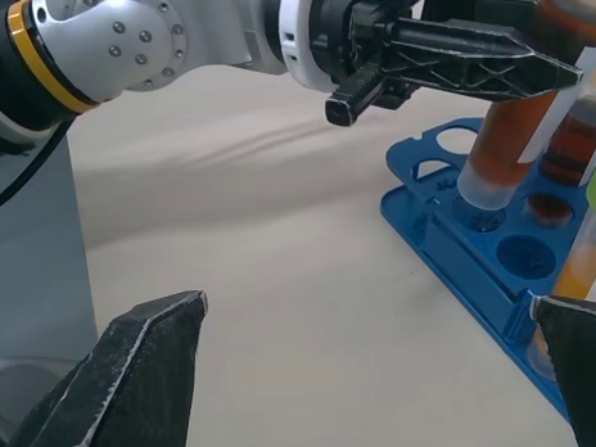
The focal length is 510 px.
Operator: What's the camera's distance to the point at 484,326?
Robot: Seen from the camera, the point at 484,326 lies at a depth of 25.3 centimeters.
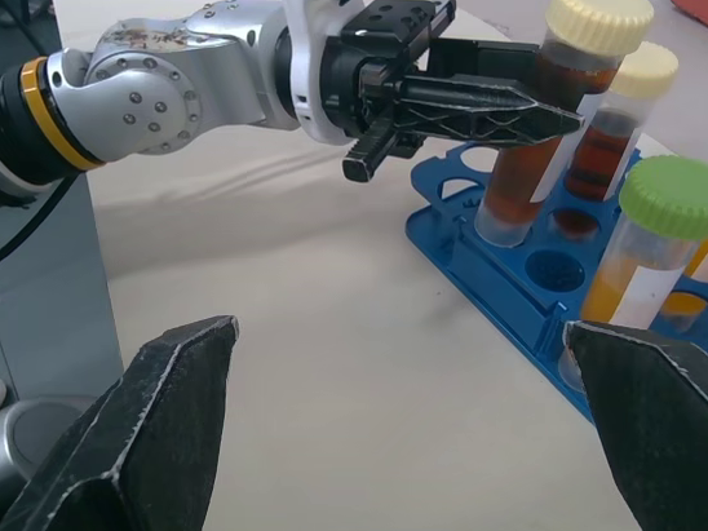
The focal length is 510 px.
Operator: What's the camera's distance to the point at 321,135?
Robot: Seen from the camera, the point at 321,135 lies at a depth of 23.9 centimeters.
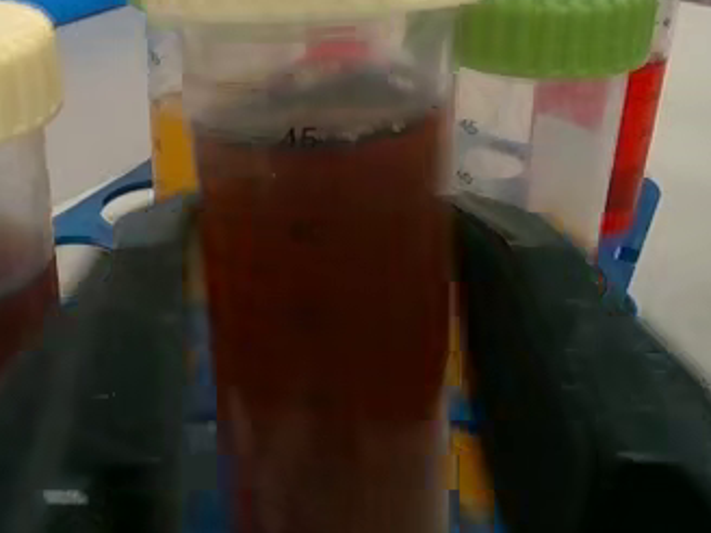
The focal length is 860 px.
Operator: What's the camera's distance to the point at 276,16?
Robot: Seen from the camera, the point at 276,16 lies at a depth of 7.3 centimeters.
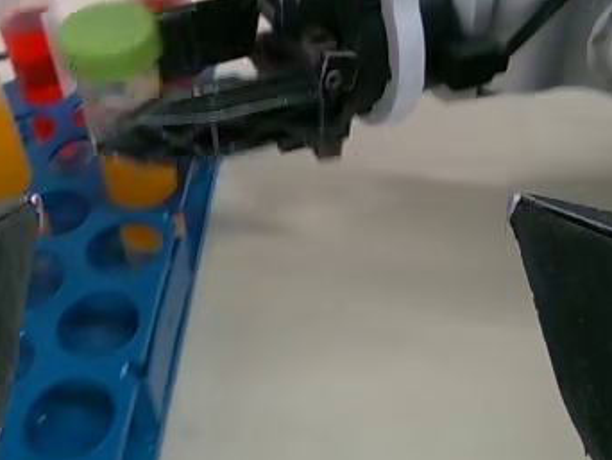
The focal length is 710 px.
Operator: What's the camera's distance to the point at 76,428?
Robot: Seen from the camera, the point at 76,428 lies at a depth of 20.8 centimeters.
